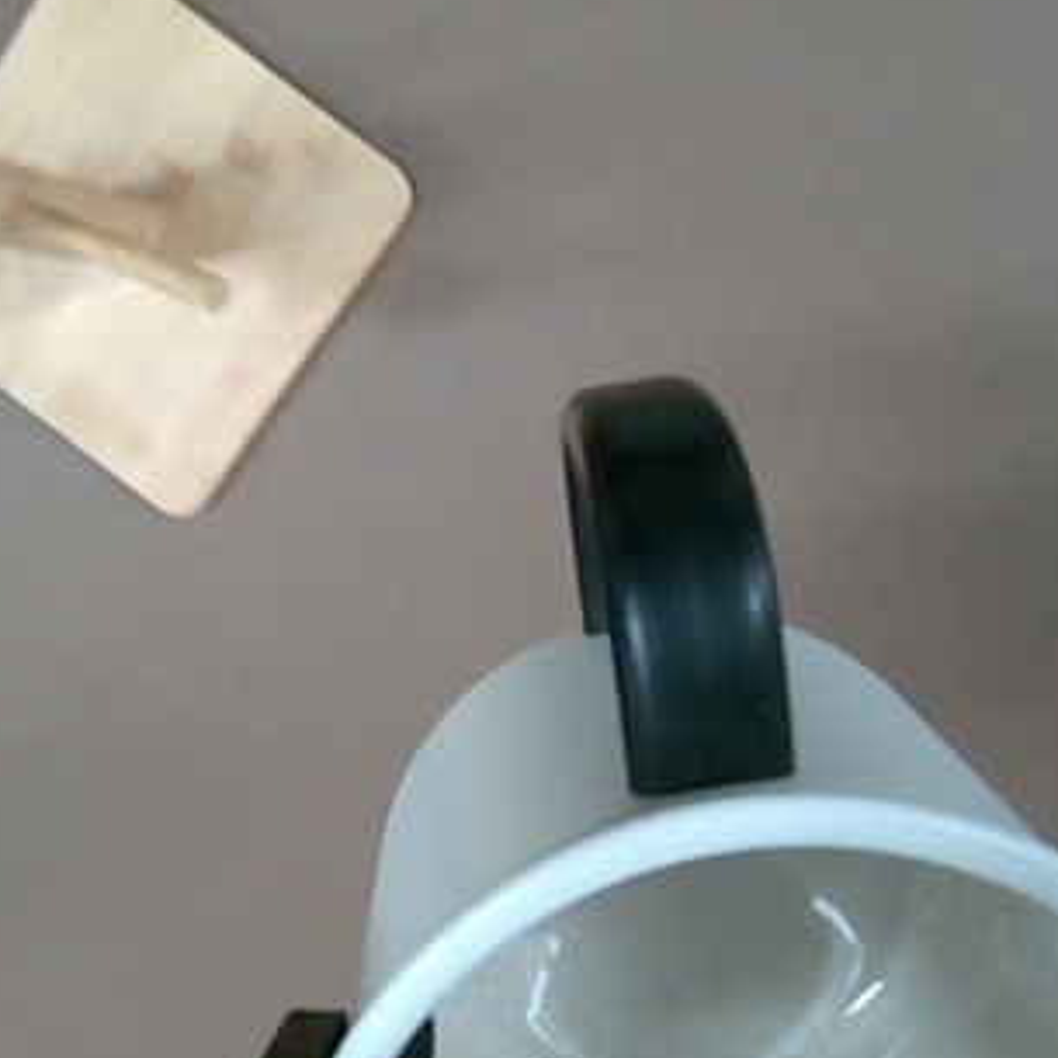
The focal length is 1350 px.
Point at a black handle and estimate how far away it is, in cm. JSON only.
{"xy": [674, 577], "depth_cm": 12.4}
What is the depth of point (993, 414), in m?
0.493
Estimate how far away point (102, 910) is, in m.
0.585
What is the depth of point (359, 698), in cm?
55.0
